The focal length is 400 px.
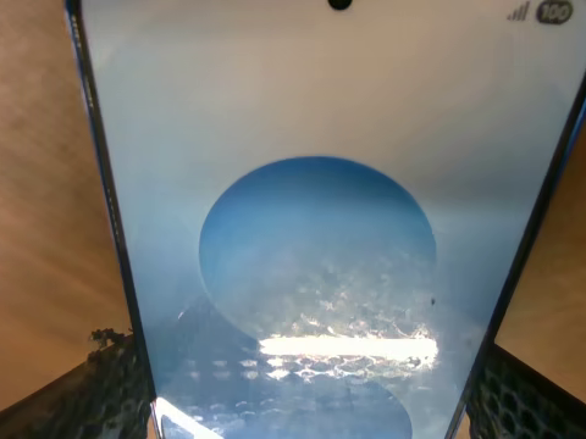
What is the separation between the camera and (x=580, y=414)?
0.059 m

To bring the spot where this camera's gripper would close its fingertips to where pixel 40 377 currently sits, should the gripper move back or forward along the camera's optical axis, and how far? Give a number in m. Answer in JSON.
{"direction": "forward", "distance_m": 0.021}

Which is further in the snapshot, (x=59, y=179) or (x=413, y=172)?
(x=59, y=179)

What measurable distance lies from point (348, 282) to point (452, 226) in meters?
0.021

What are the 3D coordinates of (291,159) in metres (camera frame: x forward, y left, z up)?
(0.064, 0.000, 0.010)

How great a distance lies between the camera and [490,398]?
0.083m

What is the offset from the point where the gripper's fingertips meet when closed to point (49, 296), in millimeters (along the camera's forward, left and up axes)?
(5, 64, 15)

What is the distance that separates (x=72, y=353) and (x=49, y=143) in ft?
0.197

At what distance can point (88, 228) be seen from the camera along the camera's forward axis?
0.089 meters

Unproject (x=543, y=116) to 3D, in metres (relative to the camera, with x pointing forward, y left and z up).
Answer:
(0.059, -0.039, 0.016)

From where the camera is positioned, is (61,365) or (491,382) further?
(61,365)

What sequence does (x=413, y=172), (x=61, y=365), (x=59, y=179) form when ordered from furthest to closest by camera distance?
1. (x=61, y=365)
2. (x=59, y=179)
3. (x=413, y=172)

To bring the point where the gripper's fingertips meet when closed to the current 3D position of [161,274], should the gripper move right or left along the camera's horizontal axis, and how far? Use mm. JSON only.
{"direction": "left", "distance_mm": 29}

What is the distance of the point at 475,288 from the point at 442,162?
2.7cm

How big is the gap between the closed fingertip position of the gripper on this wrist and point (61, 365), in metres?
0.071

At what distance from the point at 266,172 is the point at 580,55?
1.95 inches

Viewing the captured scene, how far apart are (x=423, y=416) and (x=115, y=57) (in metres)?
0.094

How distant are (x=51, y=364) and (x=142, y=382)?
0.042 metres

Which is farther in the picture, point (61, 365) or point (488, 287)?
point (61, 365)

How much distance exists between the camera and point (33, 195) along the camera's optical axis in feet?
0.283

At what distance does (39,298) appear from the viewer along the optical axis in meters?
0.101

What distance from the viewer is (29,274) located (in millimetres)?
97

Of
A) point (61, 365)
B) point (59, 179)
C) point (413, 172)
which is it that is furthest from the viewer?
point (61, 365)

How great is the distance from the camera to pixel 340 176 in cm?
6.5

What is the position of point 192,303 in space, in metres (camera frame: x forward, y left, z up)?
(0.077, 0.019, -0.016)

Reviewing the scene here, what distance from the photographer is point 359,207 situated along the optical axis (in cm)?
6.7

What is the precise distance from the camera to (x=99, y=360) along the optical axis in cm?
7.9
